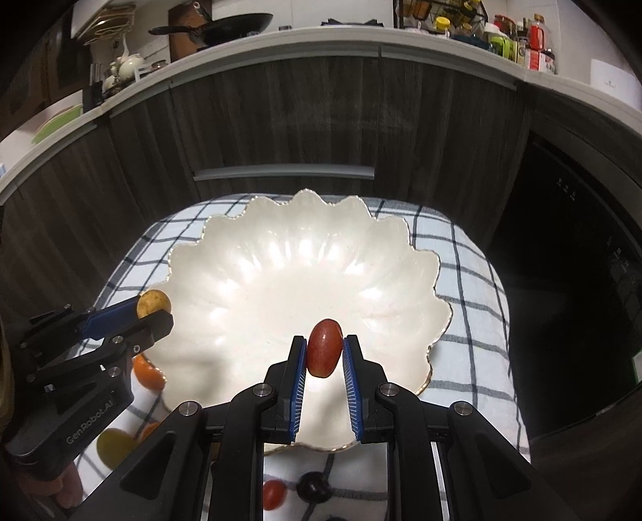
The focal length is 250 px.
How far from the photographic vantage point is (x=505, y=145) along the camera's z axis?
461mm

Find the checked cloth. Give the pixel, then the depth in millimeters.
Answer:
(462, 257), 302 millimeters

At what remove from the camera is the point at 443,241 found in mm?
325

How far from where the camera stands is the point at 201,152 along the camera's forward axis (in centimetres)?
63.2

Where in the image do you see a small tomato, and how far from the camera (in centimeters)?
(324, 354), 11.3 centimeters

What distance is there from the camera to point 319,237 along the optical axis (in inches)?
11.98

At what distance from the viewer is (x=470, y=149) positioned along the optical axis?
1.656ft

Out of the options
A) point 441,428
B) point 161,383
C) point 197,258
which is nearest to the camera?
point 441,428

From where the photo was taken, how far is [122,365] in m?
0.083

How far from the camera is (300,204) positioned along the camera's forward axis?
301mm

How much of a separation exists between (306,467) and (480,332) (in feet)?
0.720

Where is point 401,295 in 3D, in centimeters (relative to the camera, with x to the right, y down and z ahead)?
(7.6, 1.9, 23.7)

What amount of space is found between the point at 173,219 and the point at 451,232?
0.489 meters

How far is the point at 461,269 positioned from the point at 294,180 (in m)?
0.540

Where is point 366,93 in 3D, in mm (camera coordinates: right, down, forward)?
(99, -432, 462)

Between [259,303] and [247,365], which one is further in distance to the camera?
[259,303]

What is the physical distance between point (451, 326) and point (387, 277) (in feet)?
0.290

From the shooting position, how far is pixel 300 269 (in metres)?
0.298

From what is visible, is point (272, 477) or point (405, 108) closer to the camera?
point (272, 477)
